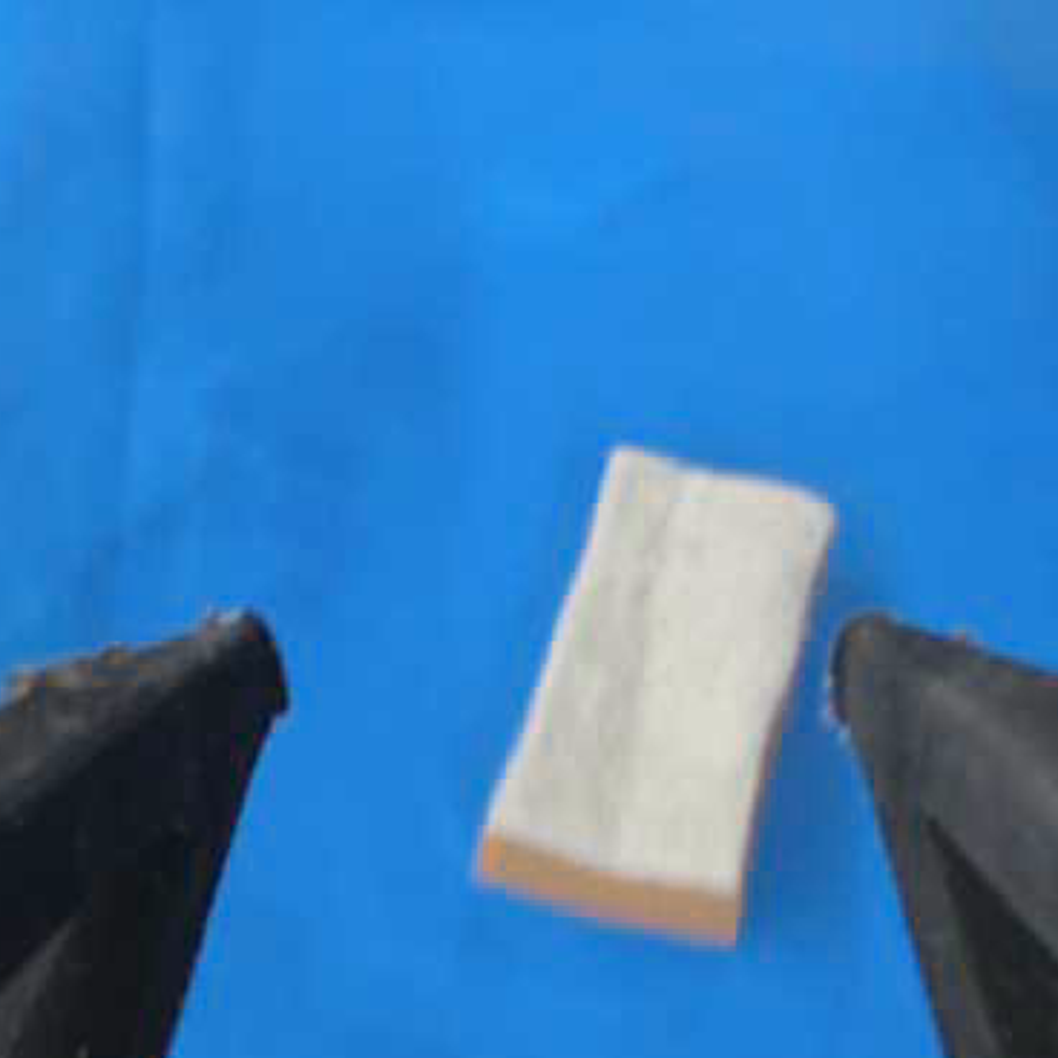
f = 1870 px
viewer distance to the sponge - 0.417 m.
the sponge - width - 0.054 m.
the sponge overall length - 0.111 m.
